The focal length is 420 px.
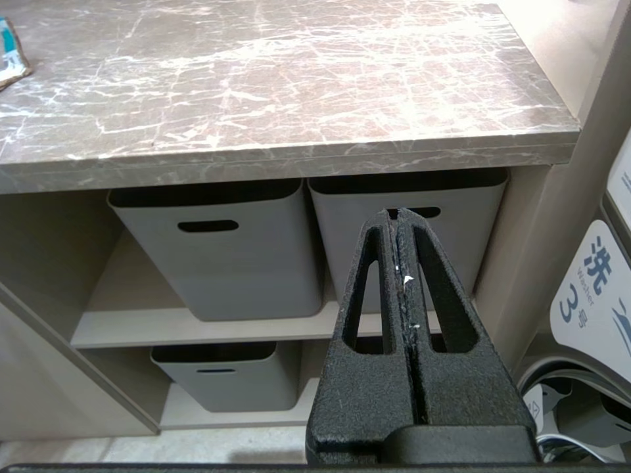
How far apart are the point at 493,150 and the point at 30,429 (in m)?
1.209

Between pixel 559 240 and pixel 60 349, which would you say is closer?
pixel 559 240

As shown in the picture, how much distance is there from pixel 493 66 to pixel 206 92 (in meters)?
0.314

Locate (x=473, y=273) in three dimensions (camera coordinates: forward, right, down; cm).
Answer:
(63.1, 24.3, 5.8)

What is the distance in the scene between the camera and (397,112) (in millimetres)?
401

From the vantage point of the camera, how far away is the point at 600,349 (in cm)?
31.2

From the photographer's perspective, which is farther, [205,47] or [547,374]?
[205,47]

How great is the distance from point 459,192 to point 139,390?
857 mm

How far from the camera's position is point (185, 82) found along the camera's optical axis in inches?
19.48

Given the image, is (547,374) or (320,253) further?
(320,253)

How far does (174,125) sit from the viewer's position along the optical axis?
0.433 m

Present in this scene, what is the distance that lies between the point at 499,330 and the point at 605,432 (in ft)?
0.621

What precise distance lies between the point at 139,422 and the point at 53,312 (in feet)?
1.352

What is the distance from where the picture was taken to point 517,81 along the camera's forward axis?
41.3 cm

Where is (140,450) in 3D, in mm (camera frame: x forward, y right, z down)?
(1082, -430, 533)

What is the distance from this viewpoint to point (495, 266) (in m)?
0.573

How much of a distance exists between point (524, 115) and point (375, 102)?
0.142 m

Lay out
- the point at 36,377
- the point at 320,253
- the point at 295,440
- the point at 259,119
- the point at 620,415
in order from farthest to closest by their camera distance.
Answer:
the point at 295,440 → the point at 36,377 → the point at 320,253 → the point at 620,415 → the point at 259,119

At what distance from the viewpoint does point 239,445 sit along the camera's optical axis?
1.057 metres

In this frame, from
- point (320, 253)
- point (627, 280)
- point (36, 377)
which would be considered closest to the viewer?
point (627, 280)

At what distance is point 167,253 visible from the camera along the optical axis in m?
0.621

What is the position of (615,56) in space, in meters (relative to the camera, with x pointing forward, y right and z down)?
(0.295, 0.226, -0.136)

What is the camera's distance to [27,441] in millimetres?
1127
